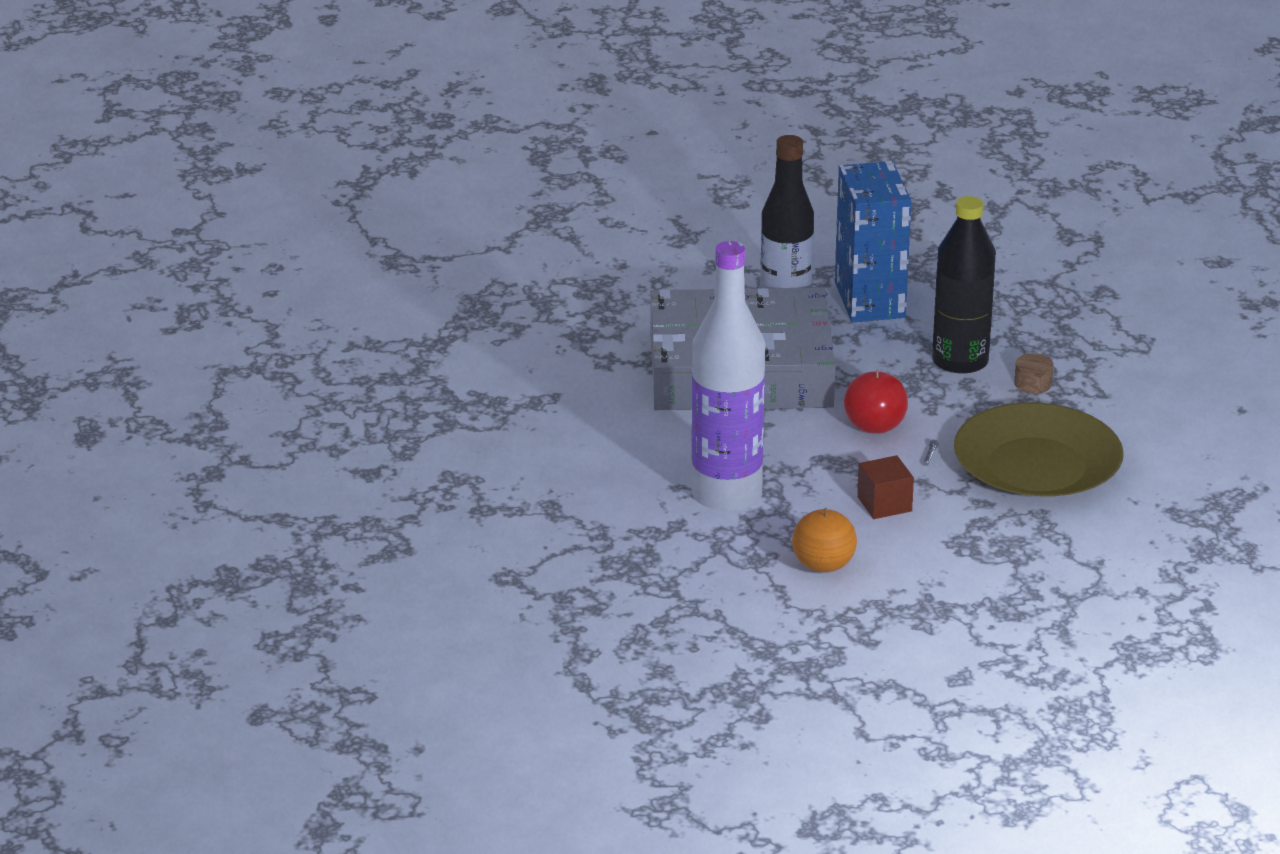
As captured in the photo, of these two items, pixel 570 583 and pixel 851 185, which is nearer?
pixel 570 583

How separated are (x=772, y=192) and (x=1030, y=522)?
517 mm

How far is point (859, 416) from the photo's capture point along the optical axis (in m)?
3.598

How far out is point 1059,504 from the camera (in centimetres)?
351.4

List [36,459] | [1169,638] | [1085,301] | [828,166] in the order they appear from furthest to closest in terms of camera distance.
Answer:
[828,166] → [1085,301] → [36,459] → [1169,638]

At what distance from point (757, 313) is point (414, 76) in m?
0.818

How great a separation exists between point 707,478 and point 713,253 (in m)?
0.535

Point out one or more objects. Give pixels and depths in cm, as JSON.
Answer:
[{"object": "block", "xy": [885, 487], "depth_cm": 347.3}, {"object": "cylinder", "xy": [1033, 373], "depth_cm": 368.1}]

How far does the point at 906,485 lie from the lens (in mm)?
3481

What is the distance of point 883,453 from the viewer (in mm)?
3596

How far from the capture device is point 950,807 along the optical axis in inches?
121.98

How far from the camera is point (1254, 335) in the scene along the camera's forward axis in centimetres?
379.8

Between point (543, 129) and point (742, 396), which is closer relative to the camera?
point (742, 396)

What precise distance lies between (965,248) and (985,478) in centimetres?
28.3

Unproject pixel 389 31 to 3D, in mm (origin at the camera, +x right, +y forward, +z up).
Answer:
(-339, 4452, 535)

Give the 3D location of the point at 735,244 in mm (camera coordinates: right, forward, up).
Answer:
(98, 3378, 187)

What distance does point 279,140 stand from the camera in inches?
165.20

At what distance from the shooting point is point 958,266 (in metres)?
3.656
